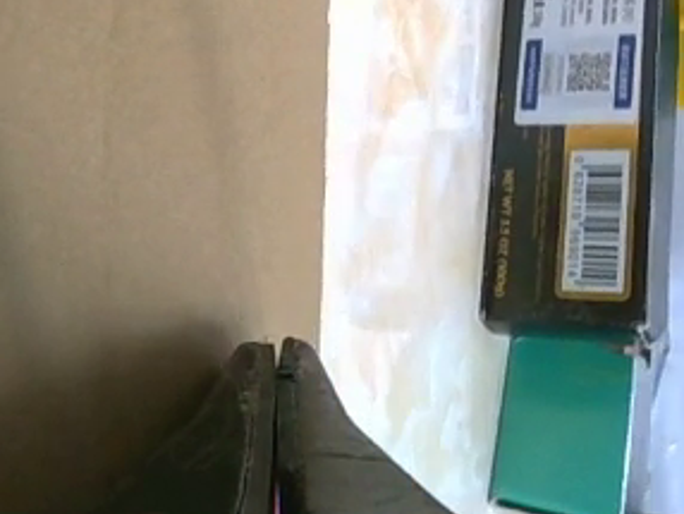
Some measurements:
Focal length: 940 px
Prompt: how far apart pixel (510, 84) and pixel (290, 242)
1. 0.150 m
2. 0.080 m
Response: 1.

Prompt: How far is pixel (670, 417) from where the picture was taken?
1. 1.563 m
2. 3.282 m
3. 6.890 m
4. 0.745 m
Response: 4.

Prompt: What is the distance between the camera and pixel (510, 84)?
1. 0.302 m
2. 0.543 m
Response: 1.

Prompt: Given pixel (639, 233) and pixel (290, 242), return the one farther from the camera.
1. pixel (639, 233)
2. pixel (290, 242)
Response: 1.

